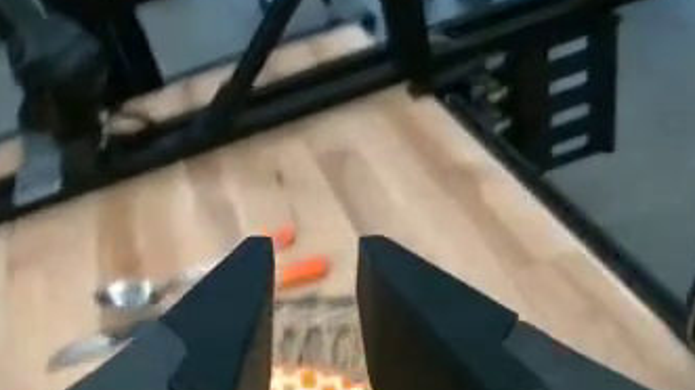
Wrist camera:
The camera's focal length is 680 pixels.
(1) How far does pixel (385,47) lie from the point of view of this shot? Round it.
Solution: ~31 inches
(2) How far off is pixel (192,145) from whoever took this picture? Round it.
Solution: ~28 inches
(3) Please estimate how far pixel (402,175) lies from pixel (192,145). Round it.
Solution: ~9 inches
